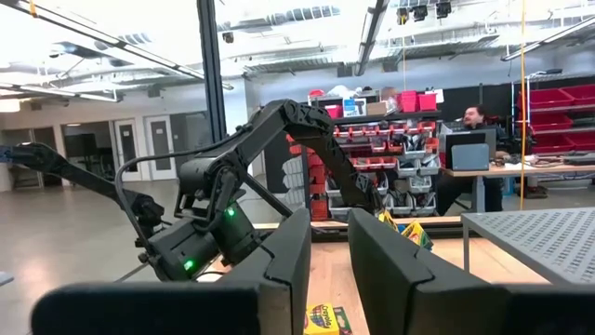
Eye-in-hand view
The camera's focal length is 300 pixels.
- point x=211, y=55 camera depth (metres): 0.74
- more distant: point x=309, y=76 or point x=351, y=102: point x=309, y=76
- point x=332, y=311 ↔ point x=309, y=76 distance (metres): 4.57
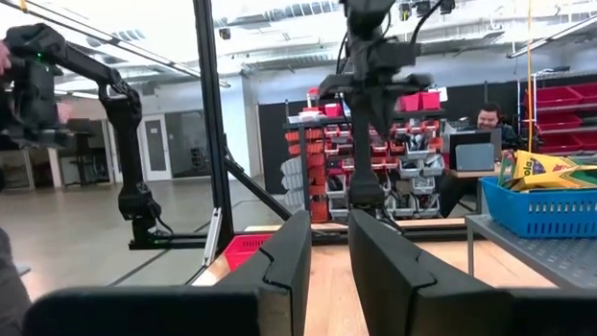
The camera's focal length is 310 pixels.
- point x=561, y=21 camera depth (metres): 3.54
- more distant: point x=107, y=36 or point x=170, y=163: point x=170, y=163
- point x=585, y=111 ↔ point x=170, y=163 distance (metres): 5.44
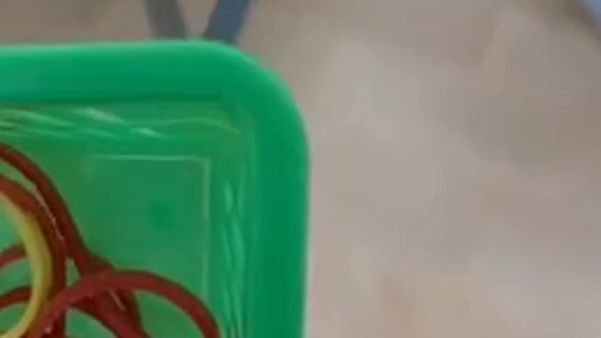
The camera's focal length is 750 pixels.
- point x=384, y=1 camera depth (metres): 0.37
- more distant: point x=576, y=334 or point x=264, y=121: point x=576, y=334
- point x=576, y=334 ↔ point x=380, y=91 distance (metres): 0.13
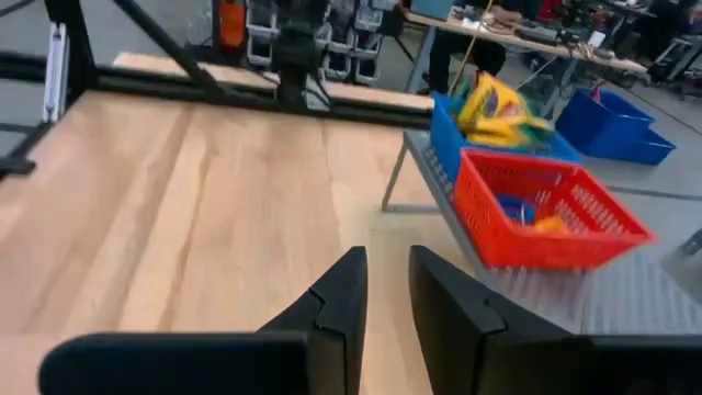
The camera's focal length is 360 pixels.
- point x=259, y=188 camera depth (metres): 0.53
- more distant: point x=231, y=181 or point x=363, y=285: point x=231, y=181
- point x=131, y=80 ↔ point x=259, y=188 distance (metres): 0.36
